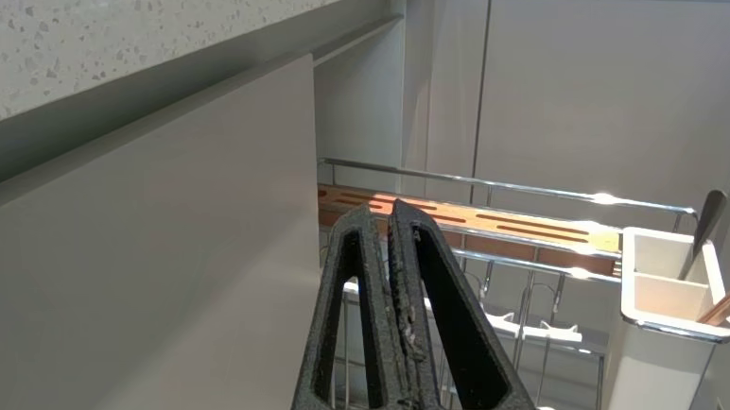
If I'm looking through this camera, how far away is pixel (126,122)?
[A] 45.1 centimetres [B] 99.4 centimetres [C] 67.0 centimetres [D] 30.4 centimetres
D
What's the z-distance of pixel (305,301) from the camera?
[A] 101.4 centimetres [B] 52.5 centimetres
B
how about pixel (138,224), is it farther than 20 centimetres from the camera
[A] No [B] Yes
B
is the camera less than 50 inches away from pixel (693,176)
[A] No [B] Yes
B
